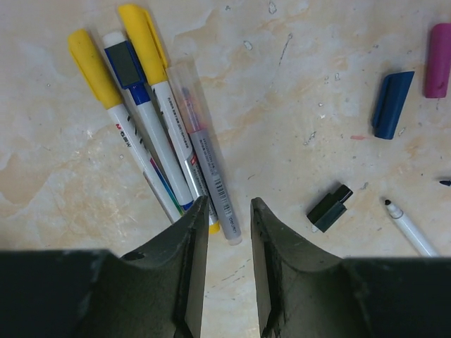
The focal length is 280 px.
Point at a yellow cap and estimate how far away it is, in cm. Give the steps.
Position in the image: (89, 63)
Opposite edges: (83, 75), (103, 64)
Apparent size = sqrt((103 - 83)^2 + (75 - 64)^2) = 23 px
True size: about 1.3 cm
Distance from the camera = focal length * true size / apparent size = 280 * 1.3 / 23 = 15.8 cm
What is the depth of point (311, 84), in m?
0.169
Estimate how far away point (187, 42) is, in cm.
15.7
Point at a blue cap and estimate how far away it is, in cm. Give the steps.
Position in the image: (395, 87)
Opposite edges: (378, 137), (400, 72)
Apparent size = sqrt((400 - 378)^2 + (137 - 72)^2) = 69 px
True size: about 4.0 cm
Distance from the camera = focal length * true size / apparent size = 280 * 4.0 / 69 = 16.2 cm
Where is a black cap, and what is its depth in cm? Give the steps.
Position in the image: (329, 209)
Opposite edges: (314, 225), (349, 189)
Apparent size = sqrt((349 - 314)^2 + (225 - 189)^2) = 50 px
True size: about 3.3 cm
Distance from the camera = focal length * true size / apparent size = 280 * 3.3 / 50 = 18.5 cm
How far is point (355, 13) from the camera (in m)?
0.159
